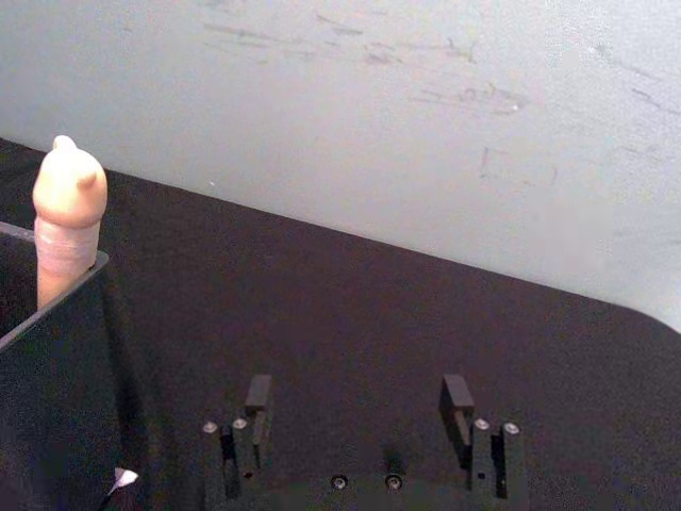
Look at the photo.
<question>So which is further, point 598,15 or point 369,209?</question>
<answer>Point 369,209.</answer>
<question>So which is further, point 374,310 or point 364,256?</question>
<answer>Point 364,256.</answer>
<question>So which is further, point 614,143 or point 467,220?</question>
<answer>Point 467,220.</answer>
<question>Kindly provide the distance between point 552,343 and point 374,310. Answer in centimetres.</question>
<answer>Approx. 15.3 cm.</answer>
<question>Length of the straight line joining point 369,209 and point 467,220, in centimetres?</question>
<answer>Approx. 9.5 cm.</answer>
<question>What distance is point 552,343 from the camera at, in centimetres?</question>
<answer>Approx. 34.6 cm.</answer>
